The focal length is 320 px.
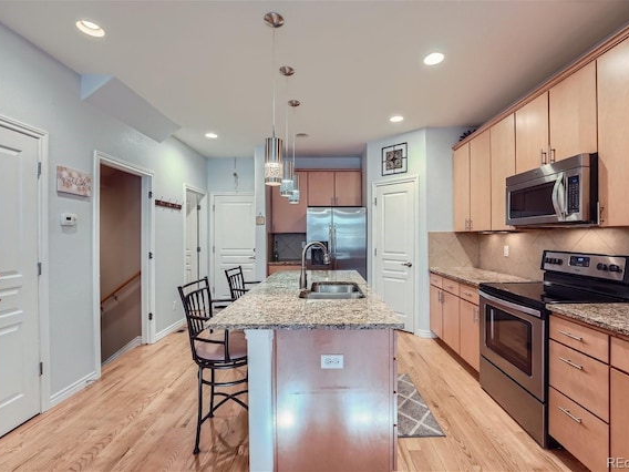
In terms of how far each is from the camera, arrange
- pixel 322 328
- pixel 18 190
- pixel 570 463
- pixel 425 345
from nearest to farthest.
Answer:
1. pixel 322 328
2. pixel 570 463
3. pixel 18 190
4. pixel 425 345

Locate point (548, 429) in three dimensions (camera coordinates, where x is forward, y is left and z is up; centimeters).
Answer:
(186, -139, -114)

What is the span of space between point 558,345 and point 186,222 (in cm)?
488

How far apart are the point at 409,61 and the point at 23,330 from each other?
337 centimetres

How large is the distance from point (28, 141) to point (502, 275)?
4.14m

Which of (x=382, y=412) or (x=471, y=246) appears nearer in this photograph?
(x=382, y=412)

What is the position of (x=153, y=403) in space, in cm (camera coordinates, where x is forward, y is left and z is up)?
(253, 124, -130)

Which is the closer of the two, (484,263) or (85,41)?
(85,41)

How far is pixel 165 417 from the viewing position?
233cm

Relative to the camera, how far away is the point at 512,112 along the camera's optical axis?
265 cm

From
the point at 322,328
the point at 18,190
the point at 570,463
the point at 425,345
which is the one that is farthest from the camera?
the point at 425,345

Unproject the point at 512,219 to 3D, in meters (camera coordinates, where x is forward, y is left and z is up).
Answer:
(2.58, -1.62, 0.13)

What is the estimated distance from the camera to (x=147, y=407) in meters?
2.48

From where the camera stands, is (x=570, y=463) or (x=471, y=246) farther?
(x=471, y=246)

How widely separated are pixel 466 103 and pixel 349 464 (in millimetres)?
3240

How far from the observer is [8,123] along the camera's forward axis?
2149 mm

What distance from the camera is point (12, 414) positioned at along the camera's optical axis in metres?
2.19

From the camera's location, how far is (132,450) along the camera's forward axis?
197 centimetres

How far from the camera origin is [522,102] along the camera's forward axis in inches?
98.9

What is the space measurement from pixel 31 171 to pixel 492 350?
362 cm

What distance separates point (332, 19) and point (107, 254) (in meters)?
3.96

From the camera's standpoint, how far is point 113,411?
2.42 m

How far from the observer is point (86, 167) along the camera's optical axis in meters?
2.85
